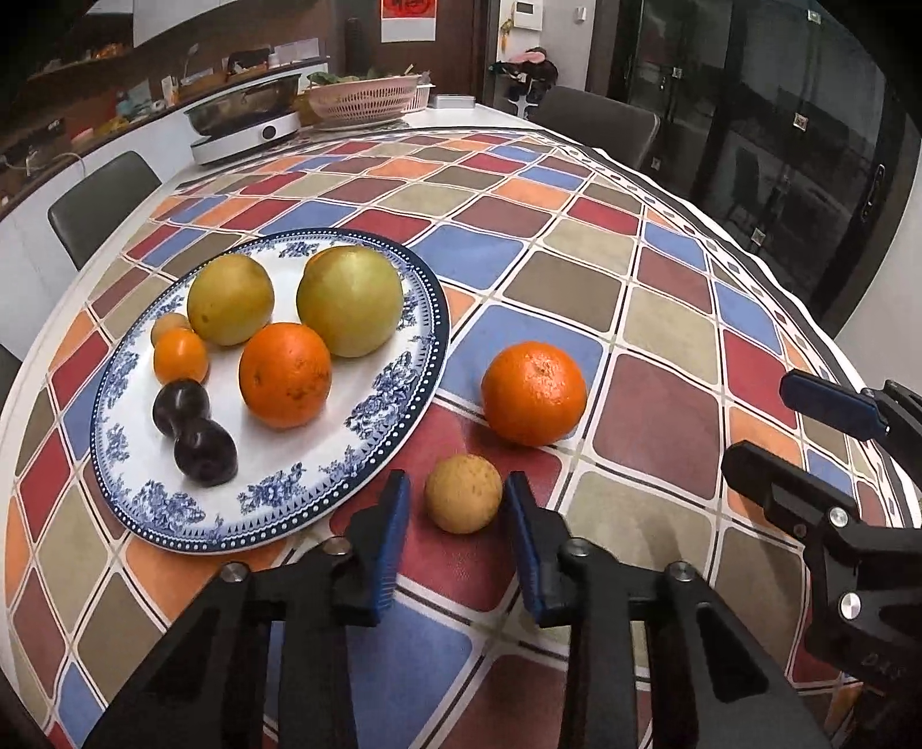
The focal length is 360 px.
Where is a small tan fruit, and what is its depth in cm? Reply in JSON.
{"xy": [464, 493], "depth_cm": 10.8}
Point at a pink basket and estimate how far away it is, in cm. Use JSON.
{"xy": [362, 98], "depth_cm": 46.6}
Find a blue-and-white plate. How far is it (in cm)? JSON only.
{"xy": [368, 467], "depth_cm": 11.8}
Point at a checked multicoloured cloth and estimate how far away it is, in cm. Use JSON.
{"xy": [663, 323], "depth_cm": 19.6}
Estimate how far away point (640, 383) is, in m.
0.165
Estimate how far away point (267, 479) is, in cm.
11.8
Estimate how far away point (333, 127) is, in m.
0.533
